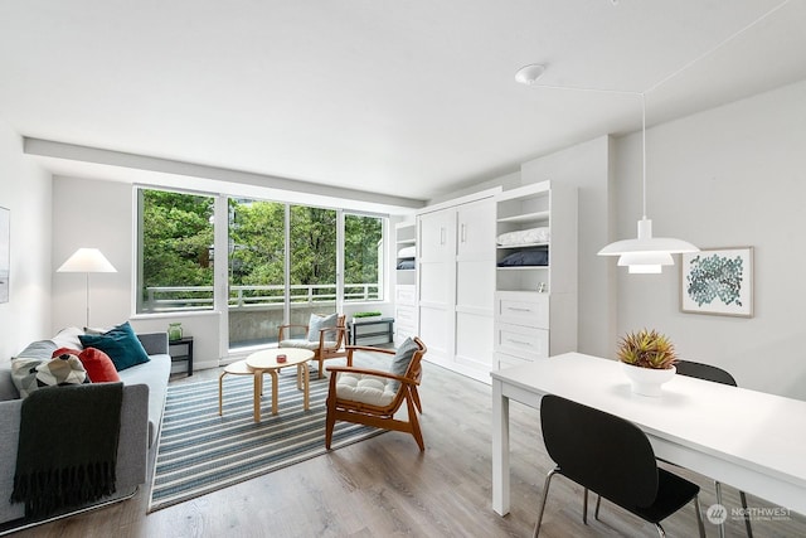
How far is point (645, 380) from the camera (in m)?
1.466
